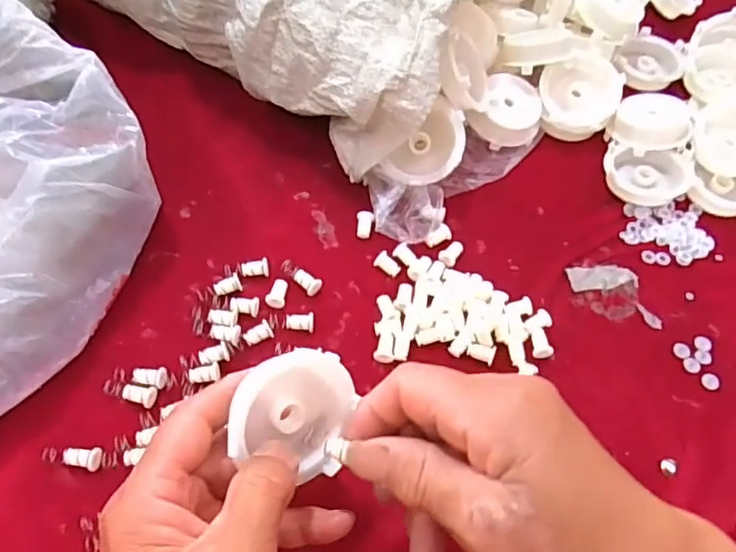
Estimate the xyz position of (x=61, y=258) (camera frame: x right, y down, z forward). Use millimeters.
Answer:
(-161, -9, 288)

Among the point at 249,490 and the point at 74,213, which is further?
the point at 74,213

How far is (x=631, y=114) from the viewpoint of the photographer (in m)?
0.418

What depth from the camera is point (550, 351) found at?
32.3cm

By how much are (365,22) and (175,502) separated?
0.293 metres

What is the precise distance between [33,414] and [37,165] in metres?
0.129

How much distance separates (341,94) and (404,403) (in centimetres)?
21.6

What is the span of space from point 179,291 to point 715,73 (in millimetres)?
435

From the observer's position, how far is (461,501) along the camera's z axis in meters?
0.184

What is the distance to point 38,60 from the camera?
301 mm

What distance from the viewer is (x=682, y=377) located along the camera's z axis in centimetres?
32.6

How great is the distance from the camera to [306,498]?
0.262 m

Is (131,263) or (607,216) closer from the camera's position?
(131,263)

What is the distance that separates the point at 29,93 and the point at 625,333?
1.230 ft

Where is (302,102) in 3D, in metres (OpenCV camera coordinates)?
(-0.044, -0.116, 0.374)

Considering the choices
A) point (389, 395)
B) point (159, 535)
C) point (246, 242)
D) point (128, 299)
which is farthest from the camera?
point (246, 242)

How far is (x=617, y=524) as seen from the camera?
172mm

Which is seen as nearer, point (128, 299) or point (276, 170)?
point (128, 299)

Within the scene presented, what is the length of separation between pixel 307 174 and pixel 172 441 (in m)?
0.235

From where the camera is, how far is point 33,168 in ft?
0.930

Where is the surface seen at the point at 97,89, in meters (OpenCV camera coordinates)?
(-0.147, -0.101, 0.302)

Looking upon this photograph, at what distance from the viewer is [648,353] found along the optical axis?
0.333 meters

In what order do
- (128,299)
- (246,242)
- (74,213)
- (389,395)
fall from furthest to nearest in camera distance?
(246,242) → (128,299) → (74,213) → (389,395)
